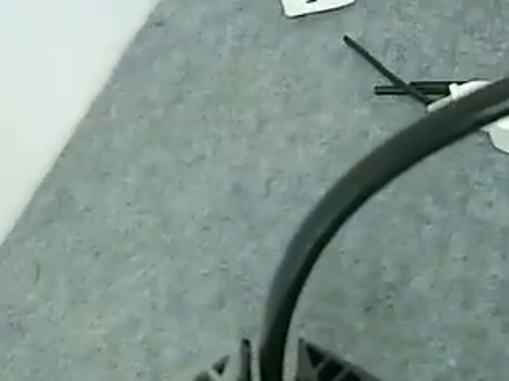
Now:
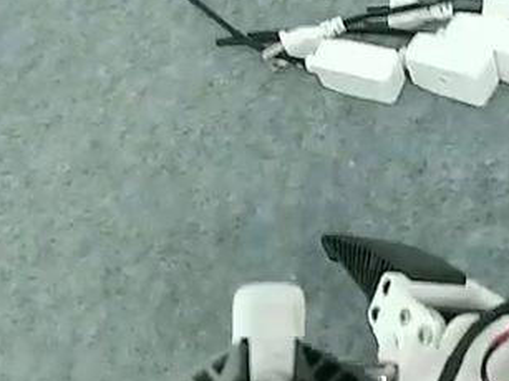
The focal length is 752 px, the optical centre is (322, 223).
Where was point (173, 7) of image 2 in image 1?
[330, 50]
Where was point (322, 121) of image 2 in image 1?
[491, 186]
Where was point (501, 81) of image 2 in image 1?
out of view
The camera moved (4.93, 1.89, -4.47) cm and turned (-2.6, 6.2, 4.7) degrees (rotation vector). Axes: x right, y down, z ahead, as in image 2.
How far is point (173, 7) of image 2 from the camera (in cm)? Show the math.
Match in image 1: (330, 50)
Lens distortion: small
Without the rotation = (330, 50) rotated by (2.6, -6.2, -4.7) degrees = (232, 16)
Parallax in x = 232 - 173 = 59 px
Pixels from centre = 232 - 322 = -90 px
Depth = (focal length × move right - pixels from centre × move ahead) / parallax = (752 × 4.93 - (-90) × (-4.47)) / 59 = (3707.36 - 402.3) / 59 = 3305.06 / 59 = 56.0 cm
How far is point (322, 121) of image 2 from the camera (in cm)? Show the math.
Match in image 1: (491, 186)
Lens distortion: small
Without the rotation = (491, 186) rotated by (2.6, -6.2, -4.7) degrees = (403, 142)
Parallax in x = 403 - 322 = 81 px
Pixels from centre = 403 - 322 = 81 px
Depth = (focal length × move right - pixels from centre × move ahead) / parallax = (752 × 4.93 - 81 × (-4.47)) / 81 = (3707.36 - (-362.07)) / 81 = 4069.43 / 81 = 50.2 cm
